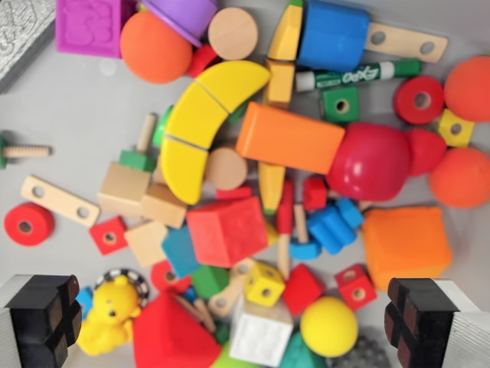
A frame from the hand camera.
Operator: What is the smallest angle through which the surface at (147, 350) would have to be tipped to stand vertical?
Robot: 33°
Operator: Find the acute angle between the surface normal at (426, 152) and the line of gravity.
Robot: 10°
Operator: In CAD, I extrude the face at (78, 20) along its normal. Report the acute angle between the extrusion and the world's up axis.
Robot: 18°
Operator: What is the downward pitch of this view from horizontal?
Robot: 74°
